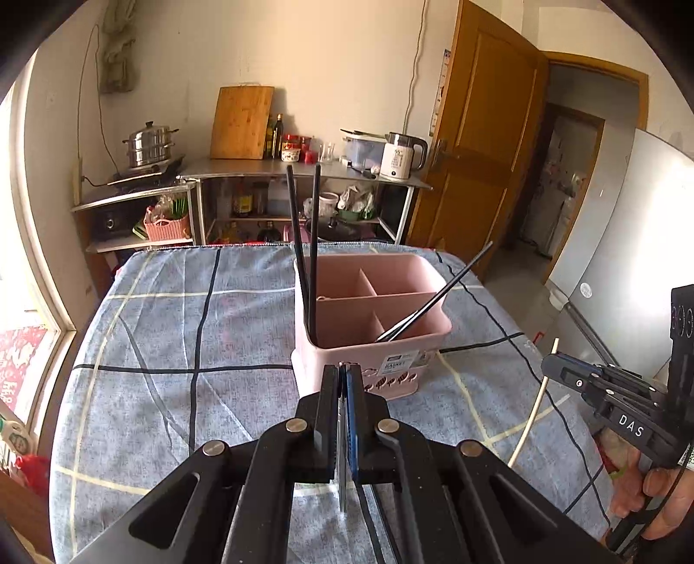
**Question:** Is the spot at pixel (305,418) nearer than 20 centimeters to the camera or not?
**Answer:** Yes.

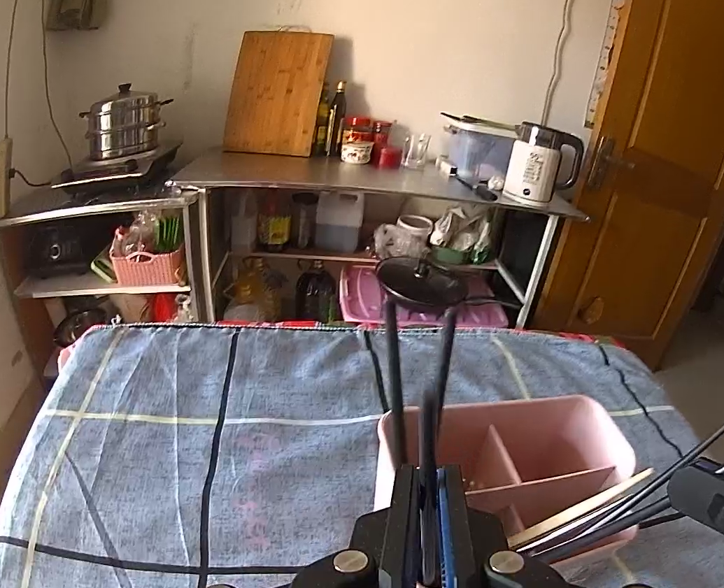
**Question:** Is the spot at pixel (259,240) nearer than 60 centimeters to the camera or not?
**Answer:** No.

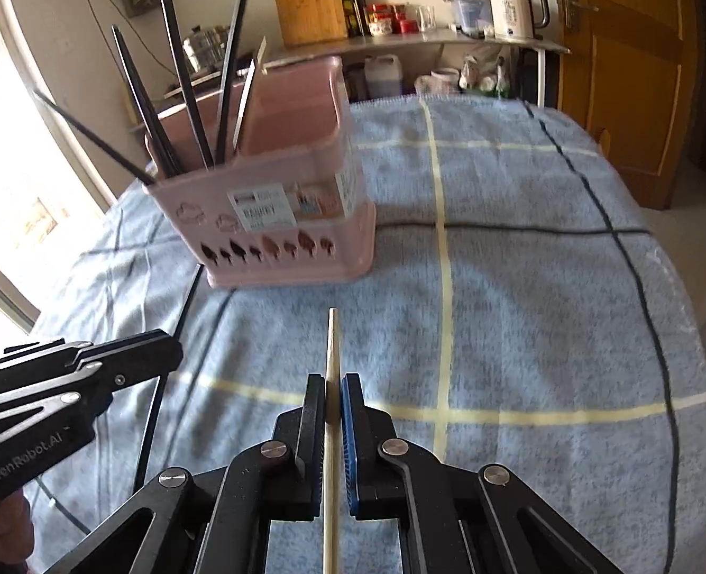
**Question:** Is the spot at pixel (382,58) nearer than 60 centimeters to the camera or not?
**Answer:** No.

